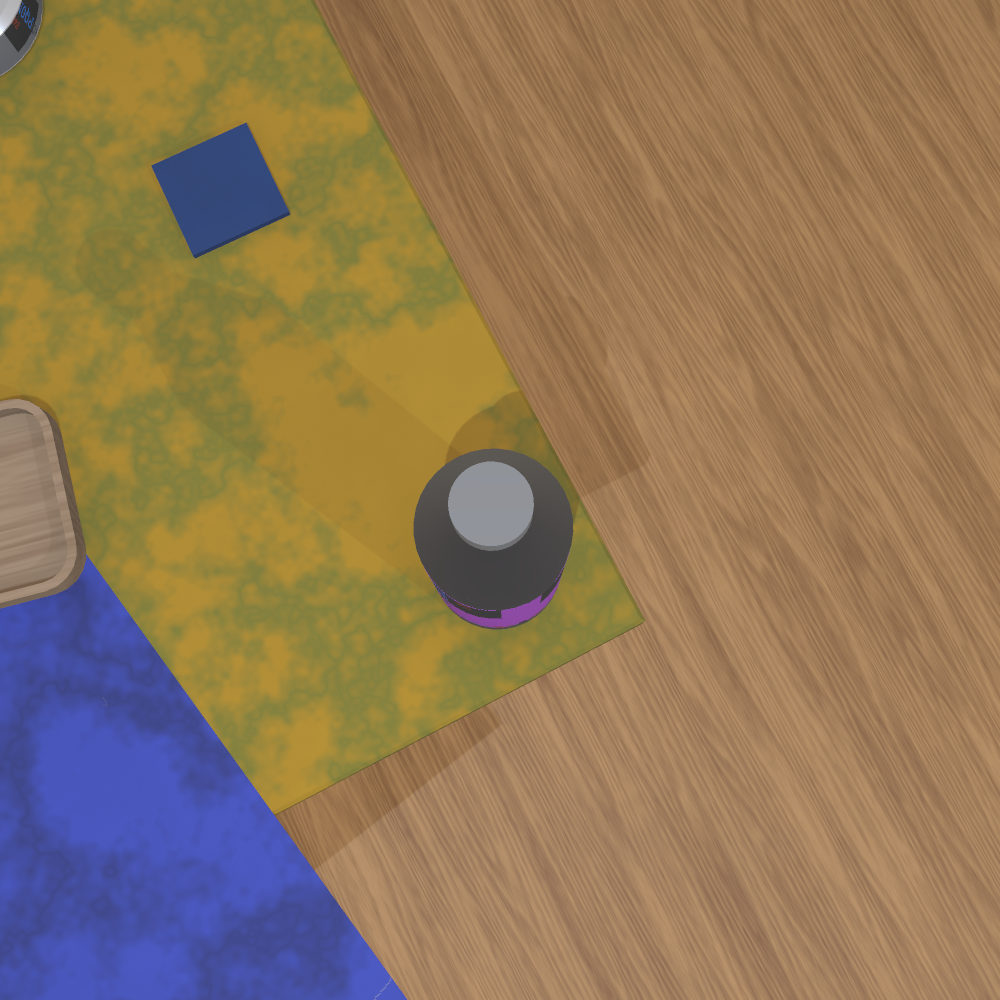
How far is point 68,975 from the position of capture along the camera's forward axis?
0.63 metres

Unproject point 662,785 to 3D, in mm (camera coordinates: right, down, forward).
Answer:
(171, 300, 1417)

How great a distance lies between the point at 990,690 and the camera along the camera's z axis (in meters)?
1.43

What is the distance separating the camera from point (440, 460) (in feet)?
2.18

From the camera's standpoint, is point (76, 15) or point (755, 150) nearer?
point (76, 15)

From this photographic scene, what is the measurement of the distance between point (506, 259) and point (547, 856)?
651 mm

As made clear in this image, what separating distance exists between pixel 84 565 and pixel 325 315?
171mm

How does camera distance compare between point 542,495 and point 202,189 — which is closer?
point 542,495

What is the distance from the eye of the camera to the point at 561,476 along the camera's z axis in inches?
26.12

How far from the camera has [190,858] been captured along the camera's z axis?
0.64 m

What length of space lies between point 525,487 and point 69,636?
291mm

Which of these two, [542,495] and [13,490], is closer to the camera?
[542,495]

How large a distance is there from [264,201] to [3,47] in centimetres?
15.2

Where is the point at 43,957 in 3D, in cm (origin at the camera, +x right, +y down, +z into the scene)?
(-21.3, 21.3, 62.9)

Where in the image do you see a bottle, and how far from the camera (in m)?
(494, 536), 0.469 m

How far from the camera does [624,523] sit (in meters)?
1.46

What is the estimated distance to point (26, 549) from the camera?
65.7 cm

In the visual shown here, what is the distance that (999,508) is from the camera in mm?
1461
